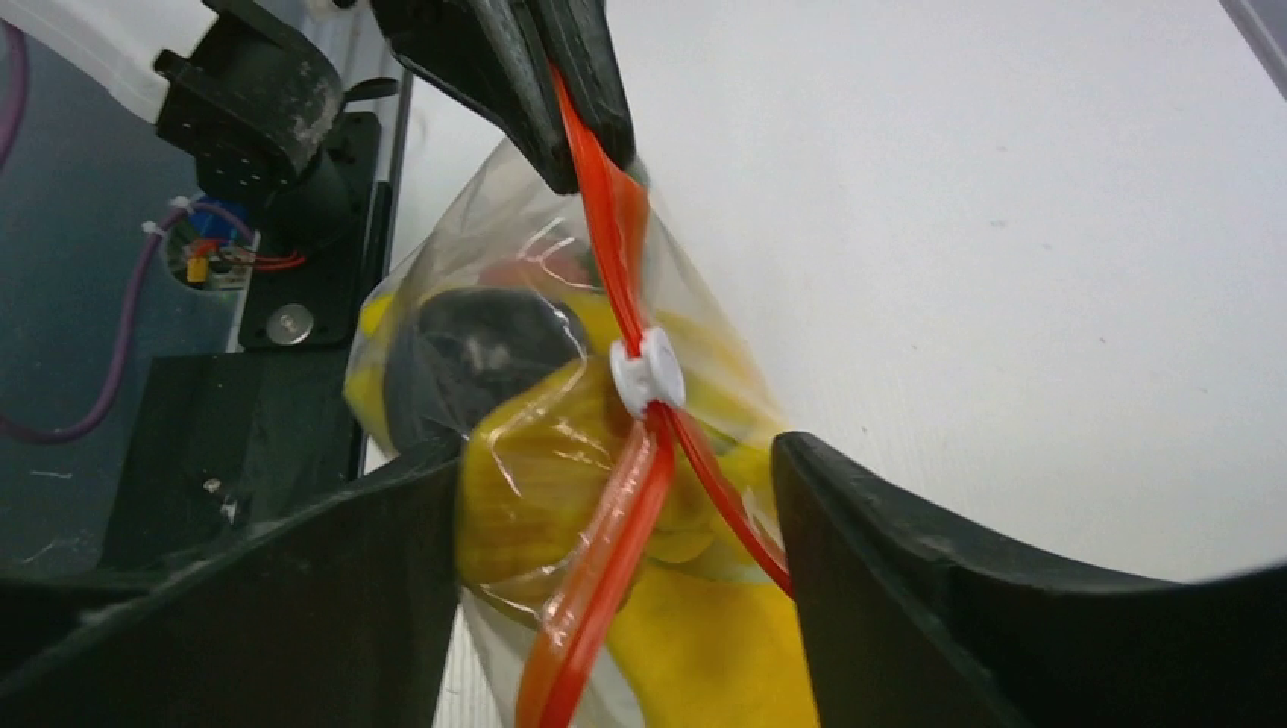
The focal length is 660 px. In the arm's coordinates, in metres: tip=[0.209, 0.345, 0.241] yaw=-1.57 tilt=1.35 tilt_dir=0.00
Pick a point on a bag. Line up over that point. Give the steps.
Bag: at (618, 542)
Where the gripper would land: (627, 441)
Error right in the image ≈ -0.001 m
Error up in the image ≈ -0.028 m
Image right, in the arm's axes = (cos(yaw), sin(yaw)) = (cos(-1.57), sin(-1.57)) = (0.001, -1.000)
Image up, in the arm's axes = (-sin(yaw), cos(yaw)) = (1.000, 0.001)
Move = error right × image right + error up × image up = -0.001 × (0.001, -1.000) + (-0.028) × (1.000, 0.001) = (-0.028, 0.001) m
Target = tip + move = (0.209, 0.345) + (-0.028, 0.001) = (0.181, 0.346) m
Distance to move = √((-0.028)² + 0.001²) = 0.028 m
Already lined up (within 0.02 m)? 0.028 ≥ 0.02, so no
